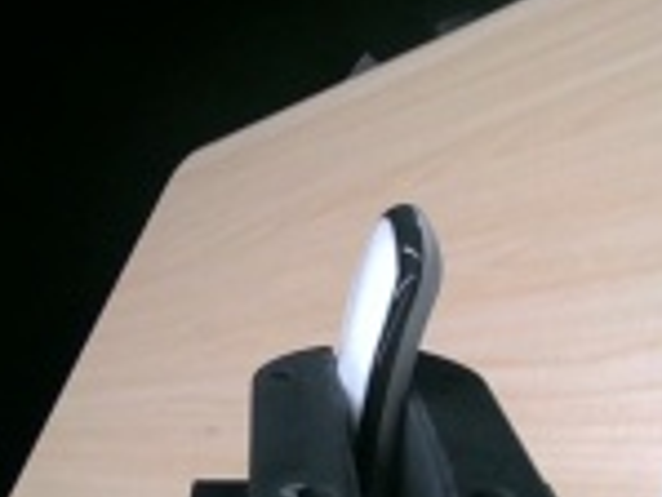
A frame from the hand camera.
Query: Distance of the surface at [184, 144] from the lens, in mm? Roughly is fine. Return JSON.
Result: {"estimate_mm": 1520}
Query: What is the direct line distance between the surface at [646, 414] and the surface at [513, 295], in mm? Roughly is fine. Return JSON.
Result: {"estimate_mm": 94}
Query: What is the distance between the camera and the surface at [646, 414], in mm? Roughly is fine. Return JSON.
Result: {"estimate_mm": 318}
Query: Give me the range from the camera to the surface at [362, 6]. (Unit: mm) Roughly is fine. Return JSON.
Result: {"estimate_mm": 1649}
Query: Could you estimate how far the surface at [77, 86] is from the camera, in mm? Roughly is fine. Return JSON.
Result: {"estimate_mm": 1405}
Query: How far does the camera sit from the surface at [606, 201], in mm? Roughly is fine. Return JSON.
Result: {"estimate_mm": 395}
